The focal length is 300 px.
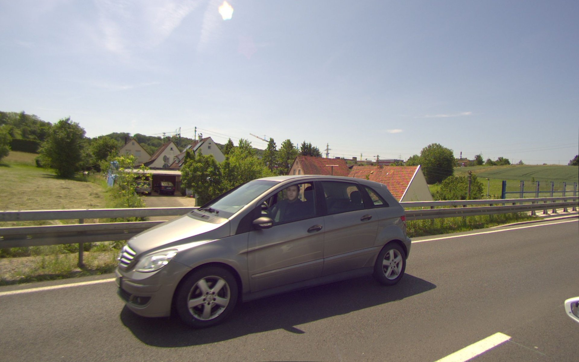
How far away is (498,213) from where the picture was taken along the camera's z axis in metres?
12.6

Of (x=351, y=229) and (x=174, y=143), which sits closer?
(x=351, y=229)

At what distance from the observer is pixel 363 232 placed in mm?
4153

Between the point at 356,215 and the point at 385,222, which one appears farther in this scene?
the point at 385,222

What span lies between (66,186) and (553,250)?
1425 inches

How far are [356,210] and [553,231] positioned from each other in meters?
9.29

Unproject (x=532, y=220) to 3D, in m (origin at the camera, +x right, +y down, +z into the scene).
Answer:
(9.86, 1.48, 12.17)

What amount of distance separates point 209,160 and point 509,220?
19.1 meters

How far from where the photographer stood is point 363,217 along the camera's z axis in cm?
424

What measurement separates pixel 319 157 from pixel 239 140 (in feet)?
134

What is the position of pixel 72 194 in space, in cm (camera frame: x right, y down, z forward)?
(-1802, 87, 2444)

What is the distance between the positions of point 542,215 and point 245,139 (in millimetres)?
26469

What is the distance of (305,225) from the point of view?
385 centimetres

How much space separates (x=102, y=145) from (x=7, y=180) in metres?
35.1

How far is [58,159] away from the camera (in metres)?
40.6

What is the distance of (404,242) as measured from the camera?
15.5ft

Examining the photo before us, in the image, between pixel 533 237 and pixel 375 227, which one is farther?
pixel 533 237

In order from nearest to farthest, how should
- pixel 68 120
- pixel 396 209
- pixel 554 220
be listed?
pixel 396 209, pixel 554 220, pixel 68 120

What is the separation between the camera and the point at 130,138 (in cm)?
7497

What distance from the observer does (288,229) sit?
12.5 feet

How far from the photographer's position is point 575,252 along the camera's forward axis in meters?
6.71

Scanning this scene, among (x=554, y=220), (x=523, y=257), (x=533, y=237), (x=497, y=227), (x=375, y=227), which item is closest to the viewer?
(x=375, y=227)

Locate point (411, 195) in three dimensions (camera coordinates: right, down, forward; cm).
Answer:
(207, 21, 512)
